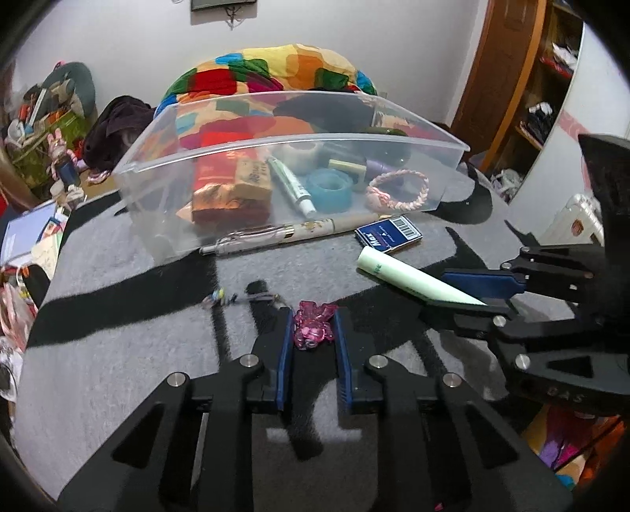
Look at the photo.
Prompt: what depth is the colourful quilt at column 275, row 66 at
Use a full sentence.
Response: The distance between the lens and the colourful quilt at column 275, row 66 is 0.640 meters.

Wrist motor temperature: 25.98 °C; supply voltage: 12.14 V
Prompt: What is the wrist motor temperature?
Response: 25.98 °C

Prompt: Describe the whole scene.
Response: A black gripper reaches over a grey and black cloth-covered surface, with a small shiny pink object between its jaws. Behind it is a clear plastic bin of small items, with a pen, a pale green tube and a small packet lying in front. Colourful fabric, a white wall, a wooden door and cluttered shelves are in the background.

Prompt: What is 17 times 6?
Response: 102

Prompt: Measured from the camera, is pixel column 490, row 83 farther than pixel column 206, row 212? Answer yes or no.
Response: yes

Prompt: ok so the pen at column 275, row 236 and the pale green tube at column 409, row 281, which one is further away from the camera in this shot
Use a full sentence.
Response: Comparing the pale green tube at column 409, row 281 and the pen at column 275, row 236, the more distant object is the pen.

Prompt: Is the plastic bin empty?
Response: No, it holds several items.

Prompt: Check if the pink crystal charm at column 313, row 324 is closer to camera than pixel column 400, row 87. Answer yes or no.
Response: yes

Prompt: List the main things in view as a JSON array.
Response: ["clear plastic bin", "colourful patterned fabric", "pink shiny charm", "white patterned pen", "pale green tube", "small blue and white packet", "pink braided band", "blue tape roll", "red-orange packet", "black gripper jaws", "wooden door", "shelves"]

